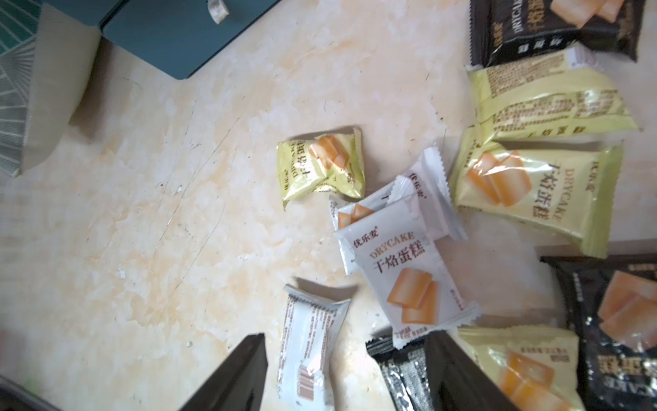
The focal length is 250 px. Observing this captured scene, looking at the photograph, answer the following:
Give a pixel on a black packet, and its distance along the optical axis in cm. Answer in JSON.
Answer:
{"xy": [405, 378], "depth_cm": 15.0}

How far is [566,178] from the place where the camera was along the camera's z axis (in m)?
0.128

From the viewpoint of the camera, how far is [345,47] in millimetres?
217

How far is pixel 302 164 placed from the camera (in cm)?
18.6

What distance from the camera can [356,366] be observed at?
177 mm

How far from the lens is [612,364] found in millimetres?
110

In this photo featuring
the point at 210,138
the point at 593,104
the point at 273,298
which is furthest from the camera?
the point at 210,138

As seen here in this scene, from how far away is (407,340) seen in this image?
15.2 centimetres

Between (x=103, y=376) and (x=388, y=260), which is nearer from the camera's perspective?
(x=388, y=260)

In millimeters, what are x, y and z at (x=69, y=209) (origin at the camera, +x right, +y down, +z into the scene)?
(-350, 5, 363)

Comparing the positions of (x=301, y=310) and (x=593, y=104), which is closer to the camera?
(x=593, y=104)

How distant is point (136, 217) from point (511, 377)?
0.365 metres

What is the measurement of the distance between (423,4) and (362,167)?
13.0cm

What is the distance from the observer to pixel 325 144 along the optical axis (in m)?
0.178

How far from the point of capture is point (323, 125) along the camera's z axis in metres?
0.216

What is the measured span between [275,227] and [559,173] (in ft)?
0.645

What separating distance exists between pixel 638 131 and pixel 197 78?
36.6cm

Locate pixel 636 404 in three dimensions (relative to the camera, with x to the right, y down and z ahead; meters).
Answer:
(0.142, 0.086, 0.106)

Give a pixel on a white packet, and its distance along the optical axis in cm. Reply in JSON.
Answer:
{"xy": [311, 359], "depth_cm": 17.5}
